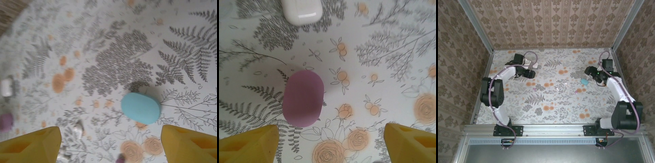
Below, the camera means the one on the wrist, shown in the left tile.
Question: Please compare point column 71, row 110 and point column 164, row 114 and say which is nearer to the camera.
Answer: point column 164, row 114

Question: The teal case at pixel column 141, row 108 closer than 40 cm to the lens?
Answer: yes

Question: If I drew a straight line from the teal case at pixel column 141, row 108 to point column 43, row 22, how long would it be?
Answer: roughly 34.0 cm

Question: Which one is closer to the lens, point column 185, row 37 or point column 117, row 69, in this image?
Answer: point column 185, row 37

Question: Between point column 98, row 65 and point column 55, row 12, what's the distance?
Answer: roughly 19.5 cm

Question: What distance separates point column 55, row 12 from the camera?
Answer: roughly 33.0 cm

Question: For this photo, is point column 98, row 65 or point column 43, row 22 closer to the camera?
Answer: point column 98, row 65

